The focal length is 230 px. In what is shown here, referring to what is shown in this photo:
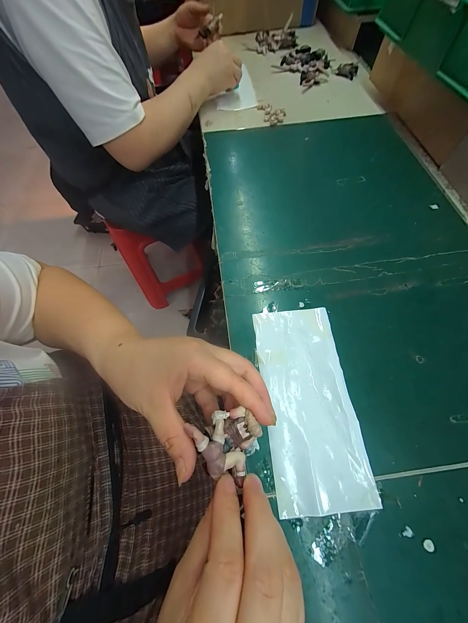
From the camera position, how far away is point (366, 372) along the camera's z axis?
0.276 m

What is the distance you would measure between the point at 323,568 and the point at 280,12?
1235 millimetres

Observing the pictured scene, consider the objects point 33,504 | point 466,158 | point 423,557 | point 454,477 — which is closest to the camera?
point 33,504

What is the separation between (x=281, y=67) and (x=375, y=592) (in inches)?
37.49

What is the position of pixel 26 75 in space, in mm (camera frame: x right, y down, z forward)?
(-331, -378, 365)

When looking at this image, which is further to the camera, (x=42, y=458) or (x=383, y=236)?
(x=383, y=236)

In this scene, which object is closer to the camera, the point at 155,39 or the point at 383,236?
the point at 383,236

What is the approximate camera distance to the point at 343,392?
0.262 meters

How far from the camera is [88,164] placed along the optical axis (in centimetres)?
50.6

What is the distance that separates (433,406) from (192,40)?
92.3cm

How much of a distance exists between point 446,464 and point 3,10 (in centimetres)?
77.2

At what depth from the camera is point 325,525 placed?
0.708 ft

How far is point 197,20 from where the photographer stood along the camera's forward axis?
1.838 feet

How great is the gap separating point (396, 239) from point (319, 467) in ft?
1.122

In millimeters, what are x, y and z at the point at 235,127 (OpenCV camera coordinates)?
(4, -402, 497)

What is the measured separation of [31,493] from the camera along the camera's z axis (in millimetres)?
166

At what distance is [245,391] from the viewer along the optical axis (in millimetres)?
175

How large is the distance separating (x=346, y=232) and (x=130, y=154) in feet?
1.360

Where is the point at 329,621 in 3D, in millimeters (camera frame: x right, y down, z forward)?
(79, 258, 190)

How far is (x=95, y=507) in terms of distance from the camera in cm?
23.2

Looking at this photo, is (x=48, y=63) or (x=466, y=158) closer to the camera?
(x=48, y=63)

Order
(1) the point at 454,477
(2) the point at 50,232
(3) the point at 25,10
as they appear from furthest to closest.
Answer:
(2) the point at 50,232
(3) the point at 25,10
(1) the point at 454,477

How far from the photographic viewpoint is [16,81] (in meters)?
0.379
